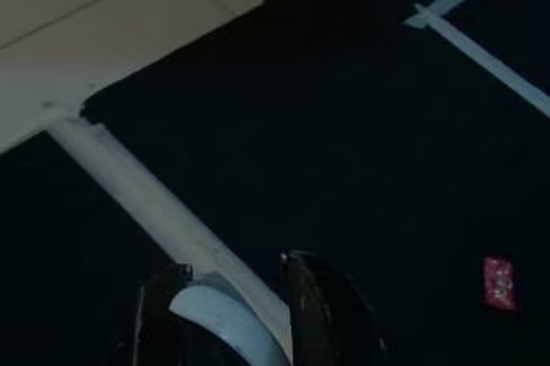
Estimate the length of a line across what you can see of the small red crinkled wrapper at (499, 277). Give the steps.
Real span ≈ 6.8 cm
Endpoints: (499, 257), (499, 308)
Apparent span = 308 − 257 = 51 px
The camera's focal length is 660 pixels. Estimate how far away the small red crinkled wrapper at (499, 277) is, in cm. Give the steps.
Distance from the camera = focal length × real span / apparent span = 660 × 6.8 / 51 = 88.0 cm
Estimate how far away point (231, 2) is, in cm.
109.4
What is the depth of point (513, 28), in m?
1.106
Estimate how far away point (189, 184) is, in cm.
88.2
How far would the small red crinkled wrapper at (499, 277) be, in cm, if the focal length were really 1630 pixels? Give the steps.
Distance from the camera = focal length × real span / apparent span = 1630 × 6.8 / 51 = 217.3 cm
